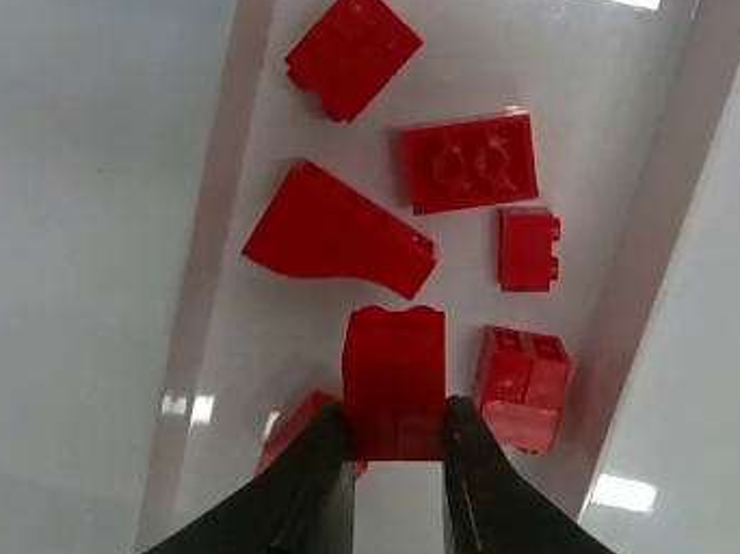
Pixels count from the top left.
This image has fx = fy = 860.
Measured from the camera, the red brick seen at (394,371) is 14.4 cm away.
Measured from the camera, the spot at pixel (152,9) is 16.6 cm away.
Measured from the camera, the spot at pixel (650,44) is 16.2 cm away.
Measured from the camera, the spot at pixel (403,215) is 17.1 cm away.
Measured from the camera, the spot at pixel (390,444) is 14.6 cm away.
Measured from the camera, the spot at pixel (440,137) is 16.1 cm away.
